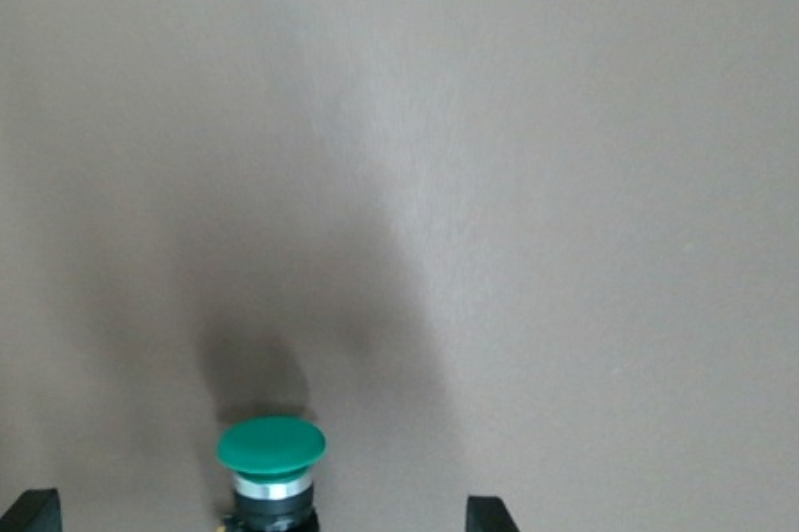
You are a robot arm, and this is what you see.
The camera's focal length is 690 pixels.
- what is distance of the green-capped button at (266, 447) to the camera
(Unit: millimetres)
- Looking through the camera, the green-capped button at (266, 447) is about 243 millimetres away.
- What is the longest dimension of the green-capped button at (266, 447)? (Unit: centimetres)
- The maximum extent of the green-capped button at (266, 447) is roughly 3.8 centimetres.
